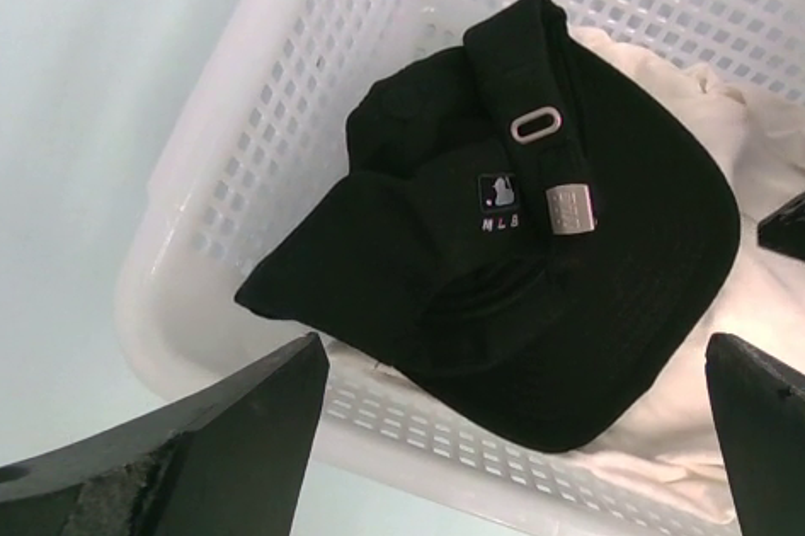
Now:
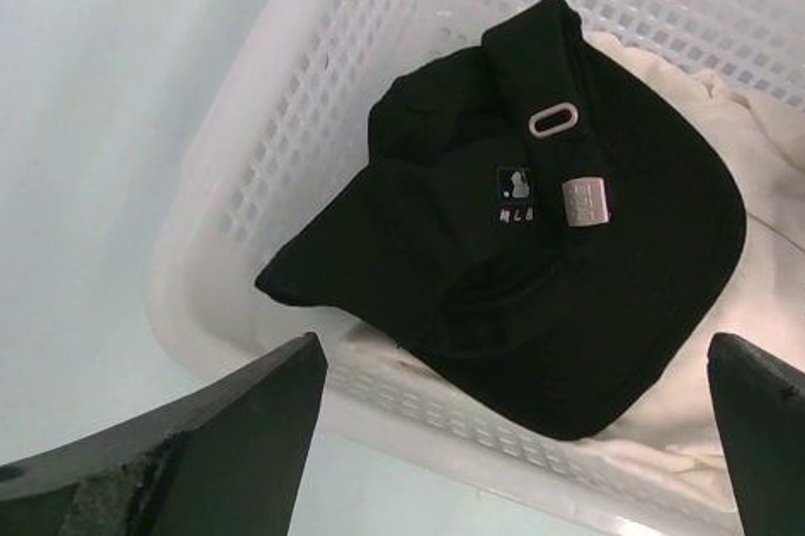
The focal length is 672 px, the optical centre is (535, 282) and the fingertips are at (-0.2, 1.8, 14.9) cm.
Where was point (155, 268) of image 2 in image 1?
[125, 290]
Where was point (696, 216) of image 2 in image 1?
[688, 219]
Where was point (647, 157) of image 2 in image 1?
[635, 159]
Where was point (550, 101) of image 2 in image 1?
[532, 105]
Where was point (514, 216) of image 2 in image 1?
[498, 225]
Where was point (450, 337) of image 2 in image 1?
[430, 354]
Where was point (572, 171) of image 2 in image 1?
[556, 177]
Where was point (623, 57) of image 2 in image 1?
[612, 53]
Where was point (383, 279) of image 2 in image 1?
[362, 295]
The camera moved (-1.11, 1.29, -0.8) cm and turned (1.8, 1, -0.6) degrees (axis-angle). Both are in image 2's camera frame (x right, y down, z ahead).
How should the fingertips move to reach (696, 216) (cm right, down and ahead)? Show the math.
In image 1: (688, 219)
Lens distortion: small
With the camera's turn undone = (688, 219) rotated by (-1.8, -1, 0.6) degrees = (676, 242)
Disparity in y = 242 − 216 = 26 px
Pixels from centre = 242 − 282 = -40 px
Depth = (focal length × move down − pixels from centre × move ahead) ÷ disparity = (672 × 1.29 − (-40) × (-0.8)) ÷ 26 = (866.88 − 32) ÷ 26 = 834.88 ÷ 26 = 32.1 cm
Right of the camera = (x − centre x) × depth ÷ focal length = (696 − 535) × 32.1 ÷ 672 = 7.7 cm
Down from the camera = (y − centre y) × depth ÷ focal length = (216 − 282) × 32.1 ÷ 672 = -3.2 cm
Offset = (right, down, depth) − fingertips = (7.7, -3.2, 32.1) − (-0.2, 1.8, 14.9) = (7.9, -5.0, 17.2) cm
Would the fingertips close on that exact spot? no
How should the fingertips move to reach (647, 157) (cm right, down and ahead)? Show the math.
In image 1: (635, 159)
Lens distortion: small
With the camera's turn undone = (635, 159) rotated by (-1.8, -1, 0.6) degrees = (624, 182)
Disparity in y = 182 − 157 = 25 px
Pixels from centre = 182 − 282 = -100 px
Depth = (focal length × move down − pixels from centre × move ahead) ÷ disparity = (672 × 1.29 − (-100) × (-0.8)) ÷ 25 = (866.88 − 80) ÷ 25 = 786.88 ÷ 25 = 31.5 cm
Right of the camera = (x − centre x) × depth ÷ focal length = (647 − 535) × 31.5 ÷ 672 = 5.2 cm
Down from the camera = (y − centre y) × depth ÷ focal length = (157 − 282) × 31.5 ÷ 672 = -5.9 cm
Offset = (right, down, depth) − fingertips = (5.2, -5.9, 31.5) − (-0.2, 1.8, 14.9) = (5.4, -7.7, 16.6) cm
Would the fingertips close on that exact spot? no
